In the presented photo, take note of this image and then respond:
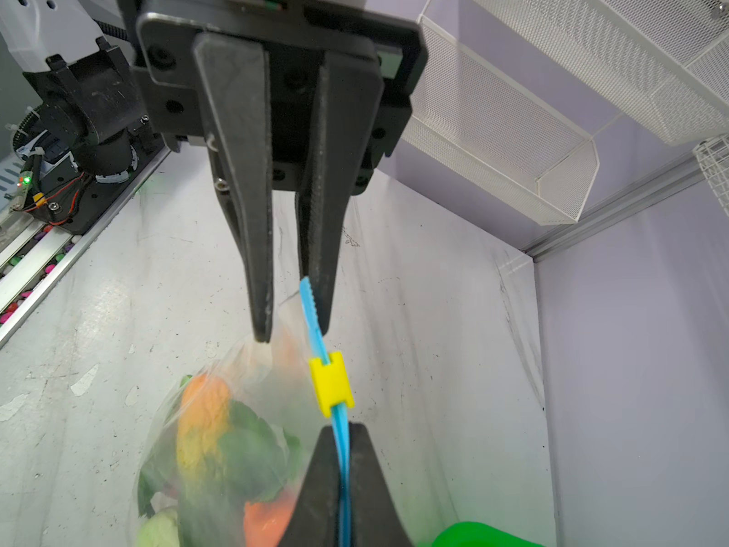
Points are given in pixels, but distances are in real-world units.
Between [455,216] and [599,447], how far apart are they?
1.379ft

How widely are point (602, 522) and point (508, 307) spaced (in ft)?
0.998

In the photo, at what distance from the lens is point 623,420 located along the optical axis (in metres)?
0.479

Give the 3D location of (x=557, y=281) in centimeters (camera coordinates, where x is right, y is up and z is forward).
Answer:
(39.8, -1.5, 67.3)

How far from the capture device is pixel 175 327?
0.344 metres

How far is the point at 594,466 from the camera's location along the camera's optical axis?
1.590 feet

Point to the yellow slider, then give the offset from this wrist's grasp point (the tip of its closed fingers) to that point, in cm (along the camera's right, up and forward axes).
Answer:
(330,383), offset (-0.1, 2.0, -1.1)

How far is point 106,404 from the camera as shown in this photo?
0.291m

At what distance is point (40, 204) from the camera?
31.2 cm

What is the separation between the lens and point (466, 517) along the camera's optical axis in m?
0.415

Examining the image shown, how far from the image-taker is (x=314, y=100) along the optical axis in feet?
0.333

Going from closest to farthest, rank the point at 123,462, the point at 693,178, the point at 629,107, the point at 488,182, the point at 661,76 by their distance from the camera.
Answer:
1. the point at 123,462
2. the point at 661,76
3. the point at 629,107
4. the point at 488,182
5. the point at 693,178

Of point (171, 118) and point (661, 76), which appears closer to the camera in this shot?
point (171, 118)

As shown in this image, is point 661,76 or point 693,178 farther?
point 693,178

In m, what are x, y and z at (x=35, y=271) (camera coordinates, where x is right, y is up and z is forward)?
(-0.360, 0.002, 0.305)

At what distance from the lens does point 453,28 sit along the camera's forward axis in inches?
17.20

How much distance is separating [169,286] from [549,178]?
60.7 centimetres

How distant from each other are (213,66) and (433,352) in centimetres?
46.8
